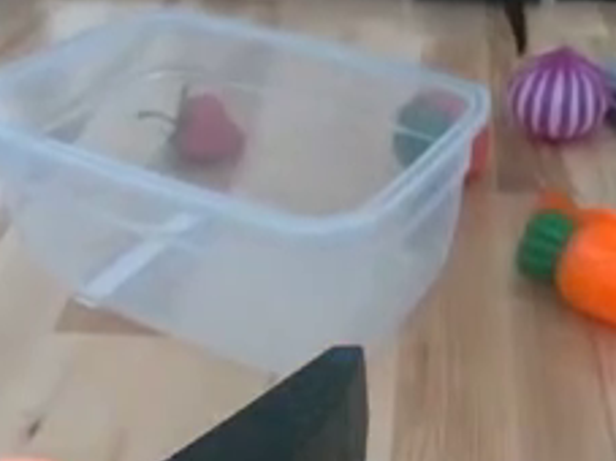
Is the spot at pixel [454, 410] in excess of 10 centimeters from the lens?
yes
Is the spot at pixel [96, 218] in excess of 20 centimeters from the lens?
yes
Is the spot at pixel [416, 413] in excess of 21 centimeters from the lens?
yes
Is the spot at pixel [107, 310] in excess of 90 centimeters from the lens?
no
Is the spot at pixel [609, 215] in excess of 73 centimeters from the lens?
no
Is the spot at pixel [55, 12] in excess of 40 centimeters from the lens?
yes
